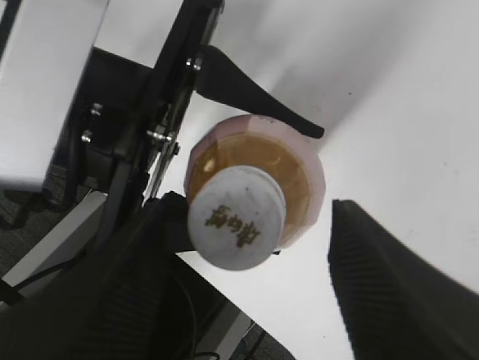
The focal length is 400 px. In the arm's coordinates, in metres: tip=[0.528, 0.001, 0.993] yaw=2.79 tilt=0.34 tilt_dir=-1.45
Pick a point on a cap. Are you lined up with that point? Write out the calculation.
Cap: at (235, 218)
Going straight down, the gripper lands at: (248, 232)
Offset right in the picture ≈ -0.003 m
Offset up in the picture ≈ 0.006 m
Picture right, in the arm's axes = (cos(yaw), sin(yaw)) = (cos(2.79), sin(2.79)) = (-0.939, 0.344)
Picture up, in the arm's axes = (-sin(yaw), cos(yaw)) = (-0.344, -0.939)
Move = offset right · picture right + offset up · picture up = -0.003 · (-0.939, 0.344) + 0.006 · (-0.344, -0.939) = (0.001, -0.007) m
New position = tip + move = (0.528, 0.001) + (0.001, -0.007) = (0.529, -0.006) m
Length of the move = √(0.001² + (-0.007)²) = 0.007 m
Lined up (within 0.02 m)? 0.007 < 0.02, so yes
